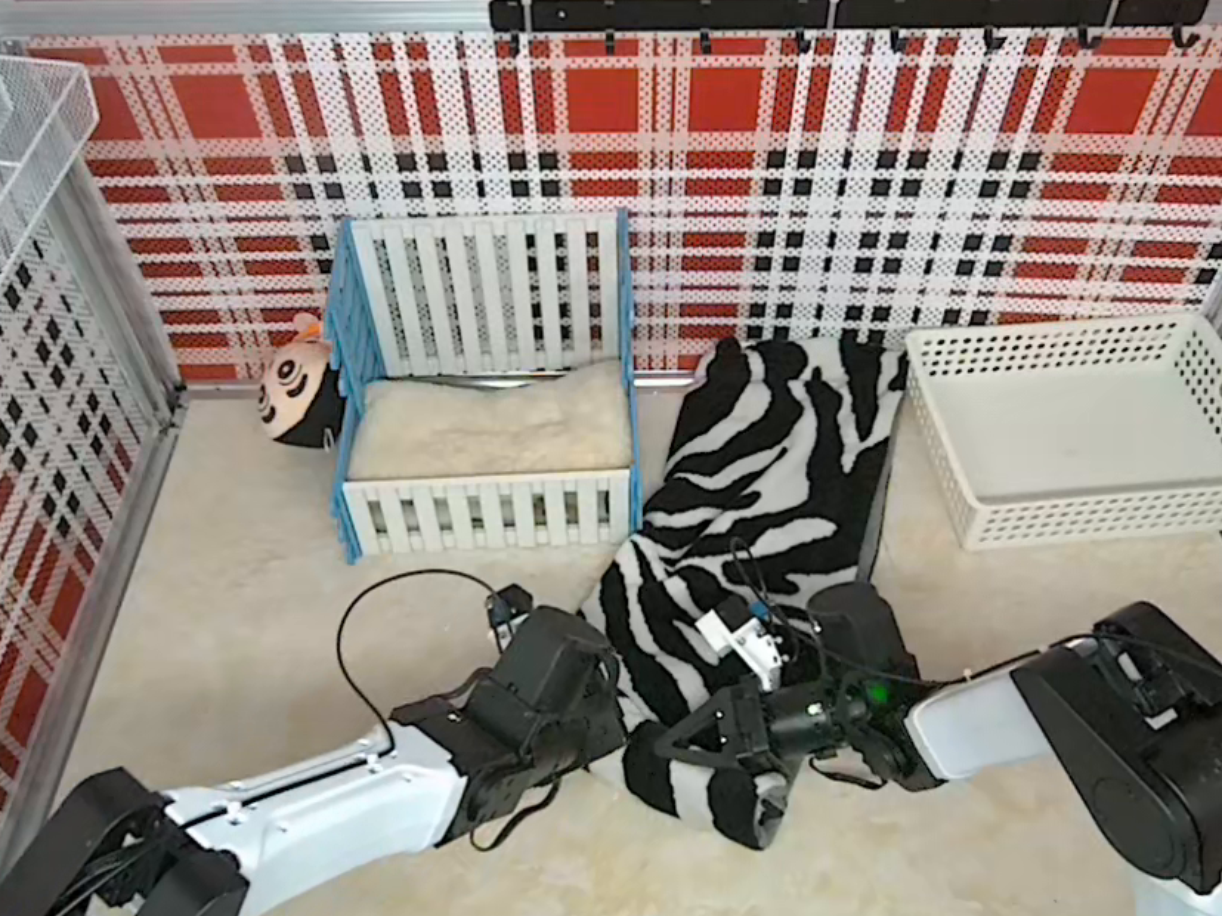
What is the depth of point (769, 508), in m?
1.094
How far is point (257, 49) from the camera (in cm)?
96.6
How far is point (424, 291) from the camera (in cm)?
116.2
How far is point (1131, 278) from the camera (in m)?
1.172
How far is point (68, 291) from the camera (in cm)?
110.2
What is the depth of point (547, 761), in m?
0.731
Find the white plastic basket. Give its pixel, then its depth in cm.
(1185, 451), 118.2 cm
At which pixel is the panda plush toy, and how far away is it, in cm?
(299, 398), 111.3 cm
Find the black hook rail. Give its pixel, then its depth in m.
(1095, 14), 0.905 m
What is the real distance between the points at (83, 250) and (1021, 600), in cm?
99.2
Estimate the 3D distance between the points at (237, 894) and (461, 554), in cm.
64.7
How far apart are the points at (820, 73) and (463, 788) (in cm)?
72.2
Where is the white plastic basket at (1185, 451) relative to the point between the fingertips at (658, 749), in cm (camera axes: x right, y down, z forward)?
58.2, -26.0, 27.4
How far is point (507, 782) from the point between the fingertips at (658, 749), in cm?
27.6
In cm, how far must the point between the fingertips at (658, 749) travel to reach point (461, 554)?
30.7
